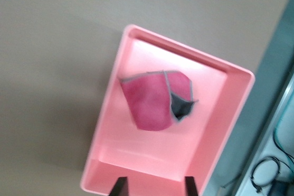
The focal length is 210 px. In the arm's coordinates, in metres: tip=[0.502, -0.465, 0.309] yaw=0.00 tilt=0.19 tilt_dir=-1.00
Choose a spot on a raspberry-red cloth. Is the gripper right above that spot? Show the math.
Raspberry-red cloth: at (152, 103)
Going straight down, the gripper lands at: (149, 104)
Gap right in the image ≈ 0.006 m
Gap up in the image ≈ 0.002 m
Image right, in the arm's axes = (cos(yaw), sin(yaw)) = (cos(0.00), sin(0.00)) = (1.000, 0.000)
Image up, in the arm's axes = (-sin(yaw), cos(yaw)) = (0.000, 1.000)
Move = gap right × image right + gap up × image up = 0.006 × (1.000, 0.000) + 0.002 × (0.000, 1.000) = (0.006, 0.002) m
New position = tip + move = (0.502, -0.465) + (0.006, 0.002) = (0.508, -0.463) m
Length of the move = √(0.006² + 0.002²) = 0.006 m
Lined up (within 0.02 m)? 0.006 < 0.02, so yes
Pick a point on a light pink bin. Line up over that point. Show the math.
Light pink bin: at (221, 137)
Going straight down, the gripper lands at: (149, 104)
Gap right in the image ≈ 0.142 m
Gap up in the image ≈ -0.062 m
Image right, in the arm's axes = (cos(yaw), sin(yaw)) = (cos(0.00), sin(0.00)) = (1.000, 0.000)
Image up, in the arm's axes = (-sin(yaw), cos(yaw)) = (0.000, 1.000)
Move = gap right × image right + gap up × image up = 0.142 × (1.000, 0.000) + (-0.062) × (0.000, 1.000) = (0.142, -0.062) m
New position = tip + move = (0.502, -0.465) + (0.142, -0.062) = (0.644, -0.527) m
Length of the move = √(0.142² + (-0.062)²) = 0.155 m
Lined up already (within 0.02 m)? 0.155 ≥ 0.02, so no
